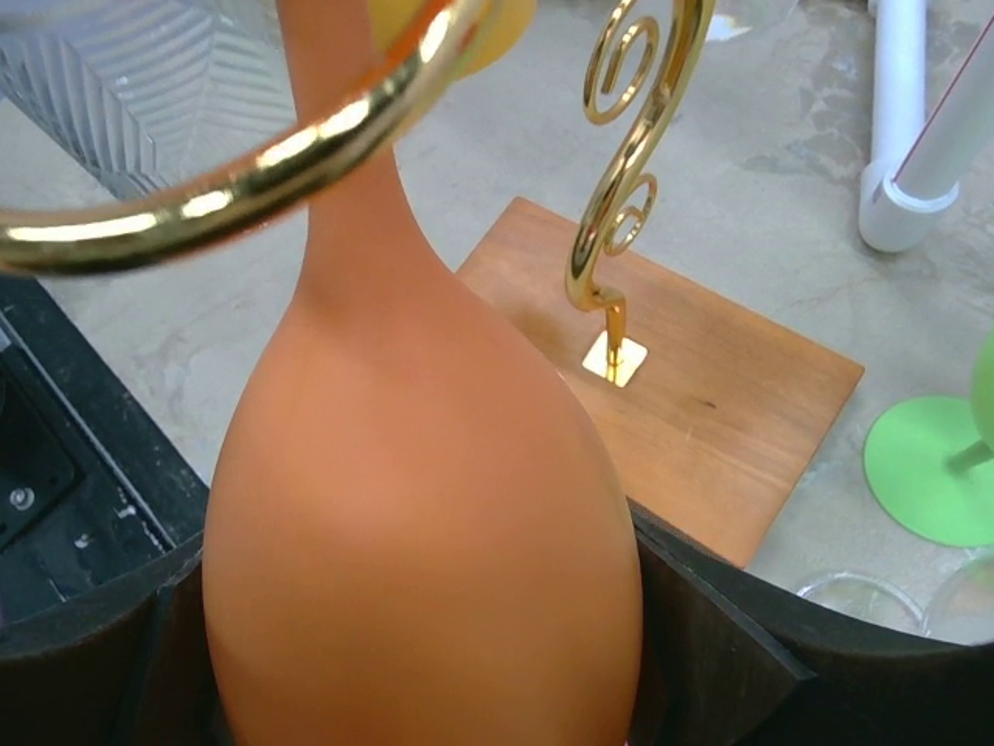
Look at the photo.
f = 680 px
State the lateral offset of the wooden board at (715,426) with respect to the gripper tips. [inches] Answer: 5.4 right
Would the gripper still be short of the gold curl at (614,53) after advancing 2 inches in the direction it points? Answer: yes
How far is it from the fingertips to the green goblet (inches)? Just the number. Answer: 11.5
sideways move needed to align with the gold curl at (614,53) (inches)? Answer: 1.7 right
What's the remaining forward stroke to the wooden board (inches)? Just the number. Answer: 5.2
